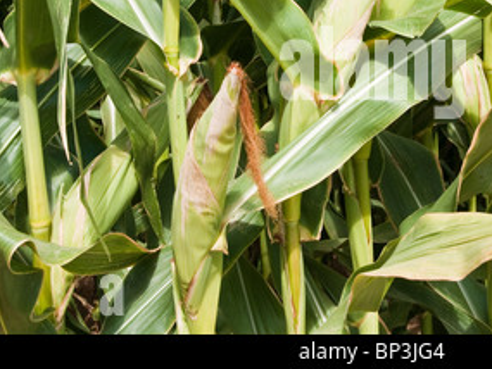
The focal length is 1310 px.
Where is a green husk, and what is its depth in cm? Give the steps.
Pixel: (206, 202)
Edge pixels: (189, 330), (233, 64)
Apparent size = √((233 − 189)² + (330 − 64)²) = 270 px
Real size ≈ 26.3 cm
Depth = focal length × real size ÷ apparent size = 1310 × 26.3 ÷ 270 = 127.6 cm
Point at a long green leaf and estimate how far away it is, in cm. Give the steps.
Pixel: (358, 114)
Edge pixels: (227, 219), (477, 18)
Apparent size = √((477 − 227)² + (219 − 18)²) = 321 px
Real size ≈ 33.7 cm
Depth = focal length × real size ÷ apparent size = 1310 × 33.7 ÷ 321 = 137.5 cm
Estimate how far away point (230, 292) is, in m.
1.560
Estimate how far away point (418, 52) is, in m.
1.431
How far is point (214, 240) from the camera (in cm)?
130.8
